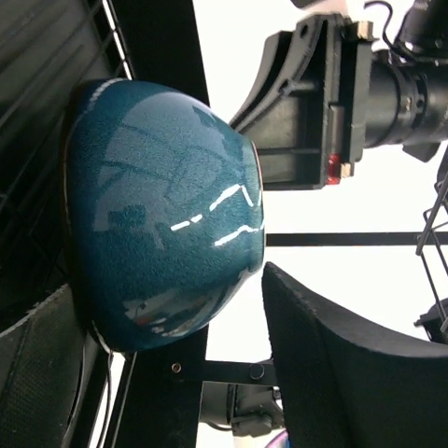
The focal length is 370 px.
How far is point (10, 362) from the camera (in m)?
0.093
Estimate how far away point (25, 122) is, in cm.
17.9
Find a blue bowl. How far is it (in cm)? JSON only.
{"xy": [162, 191], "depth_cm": 11.7}
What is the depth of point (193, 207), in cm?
11.9
